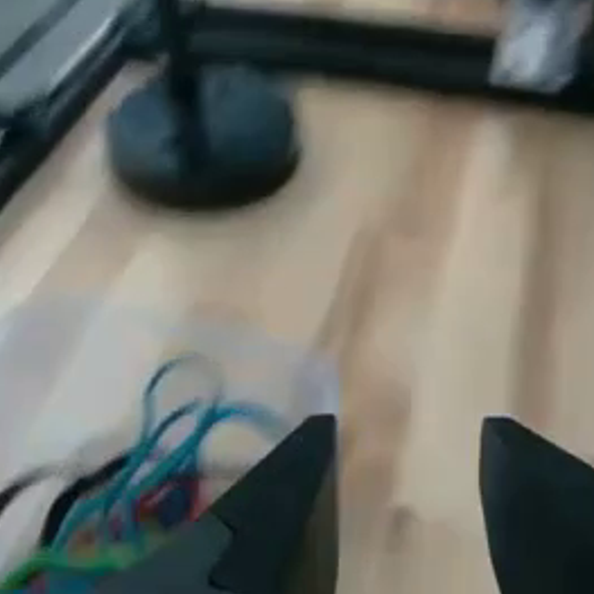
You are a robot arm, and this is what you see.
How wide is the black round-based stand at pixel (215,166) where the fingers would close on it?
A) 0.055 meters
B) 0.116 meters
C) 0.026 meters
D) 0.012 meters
B

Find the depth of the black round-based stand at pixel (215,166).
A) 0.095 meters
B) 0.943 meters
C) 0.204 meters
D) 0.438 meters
D

